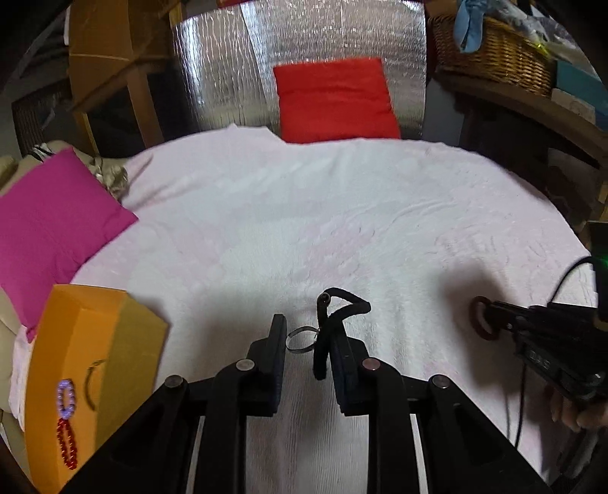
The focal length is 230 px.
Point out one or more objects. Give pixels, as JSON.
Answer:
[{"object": "orange box", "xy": [87, 361]}, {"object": "silver ring", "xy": [300, 339]}]

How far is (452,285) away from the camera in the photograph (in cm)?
20.4

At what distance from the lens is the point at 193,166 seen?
0.488 m

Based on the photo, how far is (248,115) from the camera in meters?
0.824

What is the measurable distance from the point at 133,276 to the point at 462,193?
54.4 cm

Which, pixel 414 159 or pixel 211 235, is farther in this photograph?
pixel 414 159

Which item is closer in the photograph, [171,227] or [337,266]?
[337,266]

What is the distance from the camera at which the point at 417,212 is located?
0.962 feet

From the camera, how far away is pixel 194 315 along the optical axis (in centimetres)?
21.9

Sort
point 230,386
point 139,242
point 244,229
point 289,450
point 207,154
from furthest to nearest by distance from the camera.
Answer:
point 207,154, point 139,242, point 244,229, point 289,450, point 230,386

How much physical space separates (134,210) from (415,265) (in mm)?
617

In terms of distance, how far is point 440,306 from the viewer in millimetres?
191

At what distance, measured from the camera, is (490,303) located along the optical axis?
176mm

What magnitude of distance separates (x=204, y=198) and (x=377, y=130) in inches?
22.71

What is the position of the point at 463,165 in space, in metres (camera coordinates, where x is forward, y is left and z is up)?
(0.424, -0.378, 0.227)

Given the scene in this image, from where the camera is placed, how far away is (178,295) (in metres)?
0.241

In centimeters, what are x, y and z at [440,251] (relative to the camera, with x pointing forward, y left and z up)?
(23.7, -15.9, 1.1)

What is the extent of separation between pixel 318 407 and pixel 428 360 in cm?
9.6
